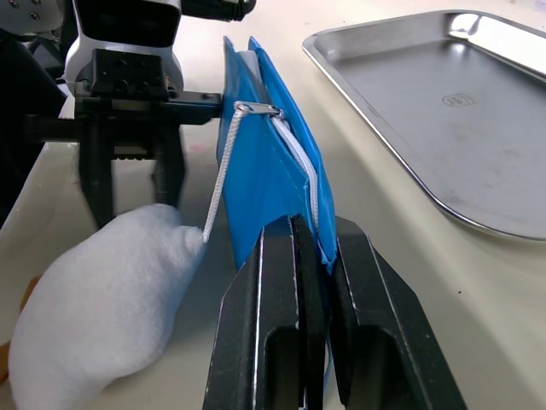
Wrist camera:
**Question:** Based on this photo, what's the distance between the surface at (504, 41) and the surface at (386, 213)?
**Answer:** Roughly 274 millimetres.

**Question:** Guess how far the surface at (449, 175) is from the lens.
**Answer:** Roughly 199 millimetres.

**Question:** So how far is the surface at (450, 271) from the surface at (78, 55)?
**Answer:** Roughly 207 millimetres.

**Question:** Does the surface at (78, 55) lie beyond 400 millimetres of the camera? (Y/N)
**Answer:** N.

**Question:** What's the z-distance of the surface at (504, 41) from the camera?
**Answer:** Roughly 325 millimetres.

**Question:** How far away from the viewer does the surface at (450, 271) sit?
**Answer:** Roughly 153 millimetres.

**Question:** The surface at (479, 205) — depth?
**Answer:** Roughly 179 millimetres.

